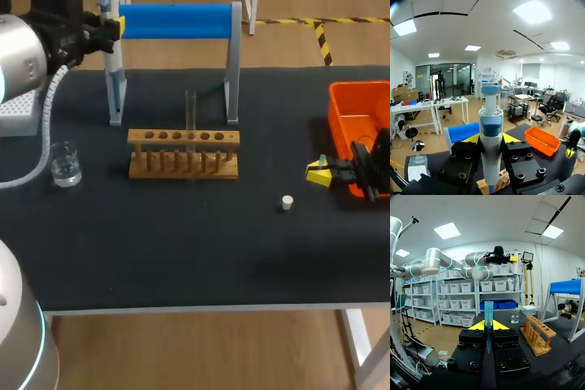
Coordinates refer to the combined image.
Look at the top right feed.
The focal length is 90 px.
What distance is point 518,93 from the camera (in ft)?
7.866

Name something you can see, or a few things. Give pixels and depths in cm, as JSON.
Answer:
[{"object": "pipette", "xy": [490, 121], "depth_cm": 7.6}]

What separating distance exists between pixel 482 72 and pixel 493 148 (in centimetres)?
491.2

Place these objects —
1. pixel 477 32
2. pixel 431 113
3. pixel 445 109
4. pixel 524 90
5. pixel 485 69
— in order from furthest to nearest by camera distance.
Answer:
pixel 524 90 → pixel 485 69 → pixel 445 109 → pixel 431 113 → pixel 477 32

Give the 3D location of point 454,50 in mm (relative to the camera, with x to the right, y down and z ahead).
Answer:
(-1596, -2264, 3490)

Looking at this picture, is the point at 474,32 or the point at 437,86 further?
the point at 437,86

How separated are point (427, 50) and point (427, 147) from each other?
3754mm

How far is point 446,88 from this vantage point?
5.334 metres

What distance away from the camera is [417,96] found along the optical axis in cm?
261.8

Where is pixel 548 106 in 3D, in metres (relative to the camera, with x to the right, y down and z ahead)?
(1.695, 0.235, 1.958)

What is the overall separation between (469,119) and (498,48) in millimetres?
3145

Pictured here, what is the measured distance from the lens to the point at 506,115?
286.1 centimetres

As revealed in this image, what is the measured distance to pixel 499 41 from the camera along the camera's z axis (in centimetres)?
264.6

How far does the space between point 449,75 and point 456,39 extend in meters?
3.269

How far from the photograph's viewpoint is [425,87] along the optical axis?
4571 mm

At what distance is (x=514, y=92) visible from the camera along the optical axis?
91.62 inches

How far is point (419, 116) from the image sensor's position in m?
2.438

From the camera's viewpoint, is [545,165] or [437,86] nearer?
[545,165]
